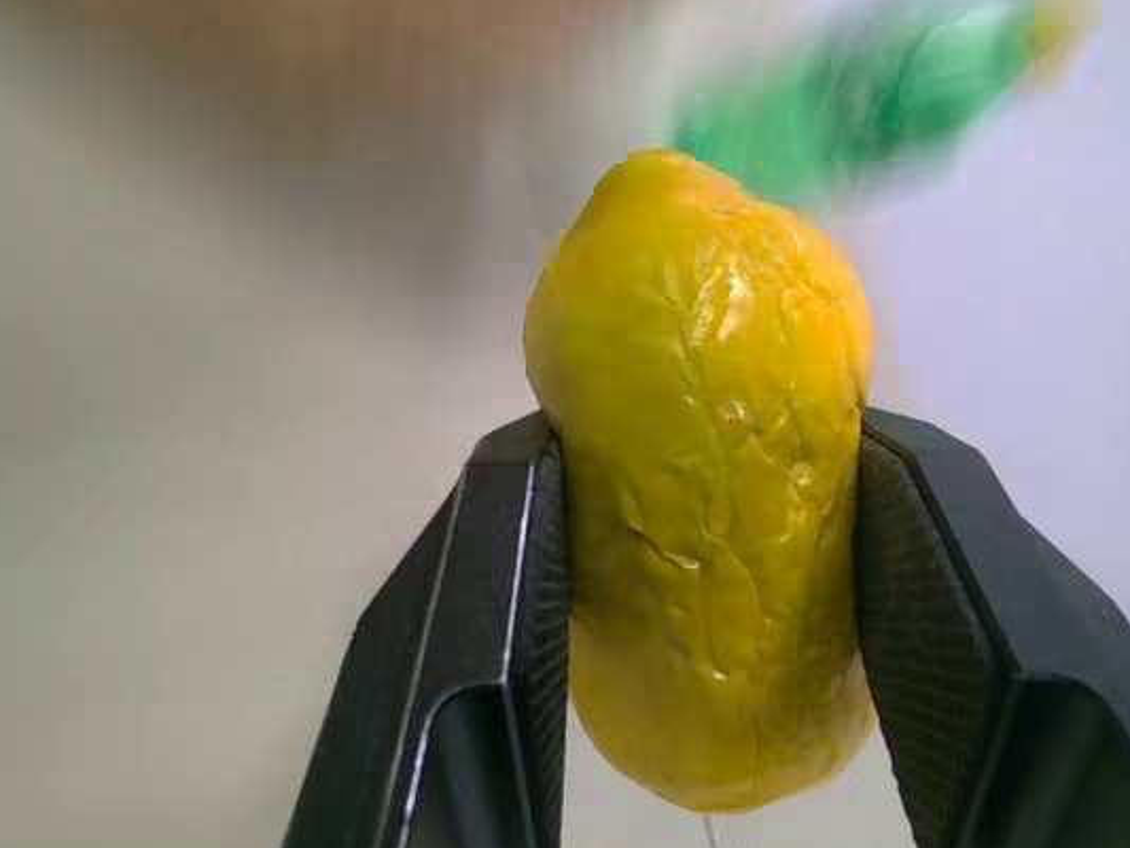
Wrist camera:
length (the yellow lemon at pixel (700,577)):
6.9 cm
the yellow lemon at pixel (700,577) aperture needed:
2.8 cm
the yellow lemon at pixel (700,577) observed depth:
7.7 cm
